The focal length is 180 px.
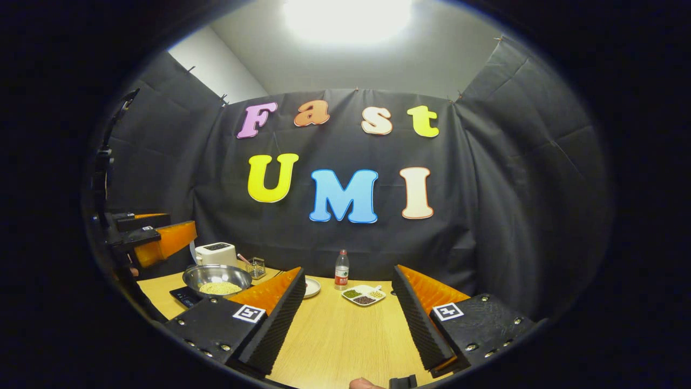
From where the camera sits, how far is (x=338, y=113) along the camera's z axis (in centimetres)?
102.4

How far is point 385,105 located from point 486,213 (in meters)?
0.979

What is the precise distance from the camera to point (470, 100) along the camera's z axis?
755mm

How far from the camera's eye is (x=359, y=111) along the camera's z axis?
101.6cm

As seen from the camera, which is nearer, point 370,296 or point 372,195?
point 370,296

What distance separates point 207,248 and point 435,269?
3.738 ft

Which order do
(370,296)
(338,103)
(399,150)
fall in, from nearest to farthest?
(370,296) → (399,150) → (338,103)

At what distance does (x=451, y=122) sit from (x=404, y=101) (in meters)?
0.374

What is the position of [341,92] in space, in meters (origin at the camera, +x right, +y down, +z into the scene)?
(-0.035, -0.910, 1.080)

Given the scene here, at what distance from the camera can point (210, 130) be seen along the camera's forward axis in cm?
90.6

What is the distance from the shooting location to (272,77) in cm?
187.9

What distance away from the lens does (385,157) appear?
0.920m

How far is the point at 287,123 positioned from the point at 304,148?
11.49 inches

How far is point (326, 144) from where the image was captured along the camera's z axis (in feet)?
3.209

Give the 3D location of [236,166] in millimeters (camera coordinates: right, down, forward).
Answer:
(-711, -237, 943)

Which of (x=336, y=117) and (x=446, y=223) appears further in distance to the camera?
(x=336, y=117)

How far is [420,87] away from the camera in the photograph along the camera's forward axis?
6.559 feet

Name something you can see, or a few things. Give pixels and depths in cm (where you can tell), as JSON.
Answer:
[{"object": "wooden table", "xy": [334, 340]}, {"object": "small wire holder", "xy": [258, 266]}, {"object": "water bottle", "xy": [340, 270]}, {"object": "white toaster", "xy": [216, 253], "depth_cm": 58.2}, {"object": "cooktop", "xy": [183, 295]}, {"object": "pot", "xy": [217, 278], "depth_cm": 46.3}]
